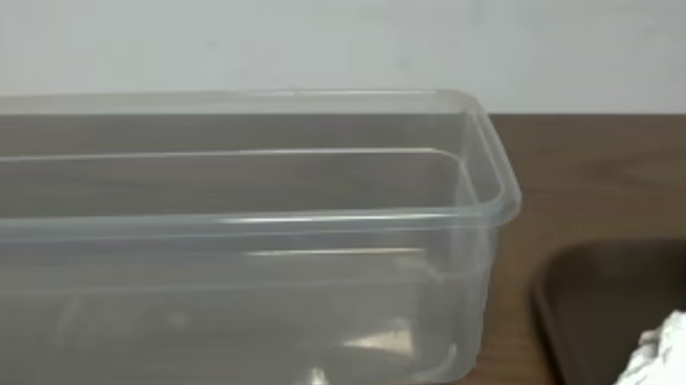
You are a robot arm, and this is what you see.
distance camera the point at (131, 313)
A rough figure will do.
roughly 31 centimeters
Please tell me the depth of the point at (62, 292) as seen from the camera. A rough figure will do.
roughly 30 centimeters
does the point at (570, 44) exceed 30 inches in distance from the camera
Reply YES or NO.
NO
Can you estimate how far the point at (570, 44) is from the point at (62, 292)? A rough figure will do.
roughly 42 centimeters
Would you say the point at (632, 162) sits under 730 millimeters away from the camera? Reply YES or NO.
YES
